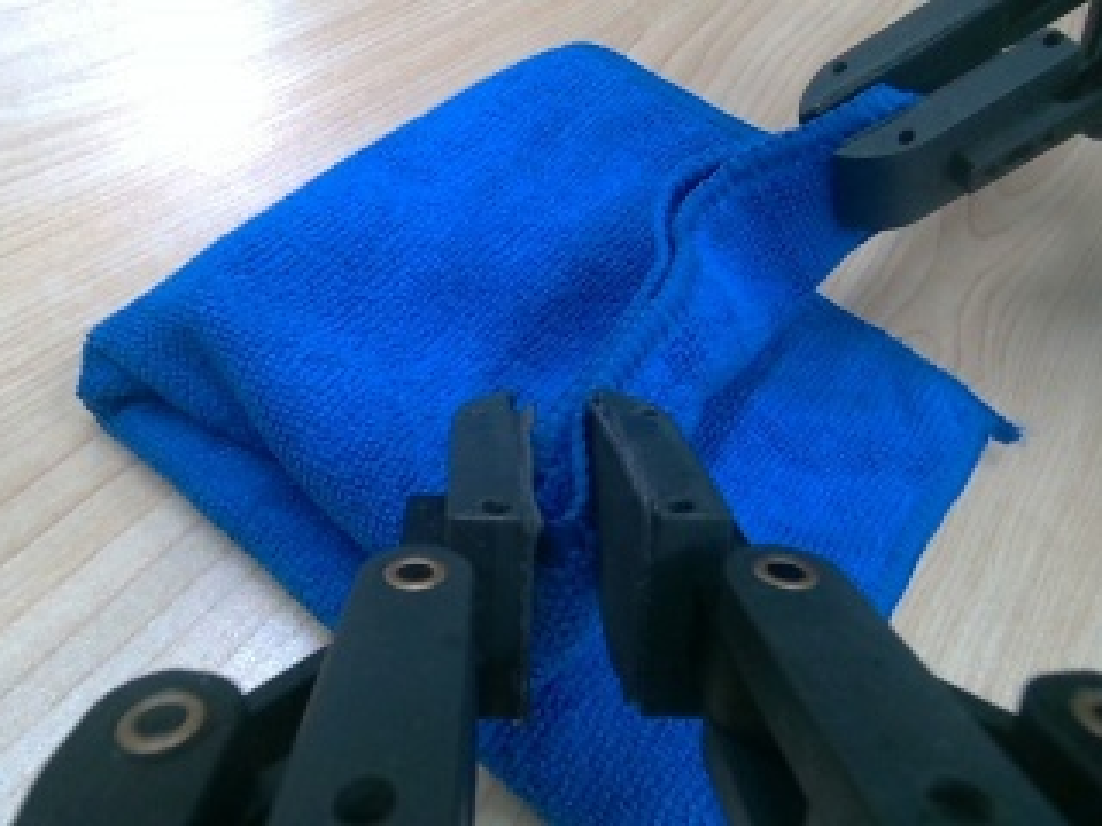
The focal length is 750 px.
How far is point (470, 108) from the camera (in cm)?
19.1
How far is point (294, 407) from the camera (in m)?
0.130
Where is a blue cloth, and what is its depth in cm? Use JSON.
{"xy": [580, 239], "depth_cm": 16.9}
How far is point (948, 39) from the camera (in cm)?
14.9
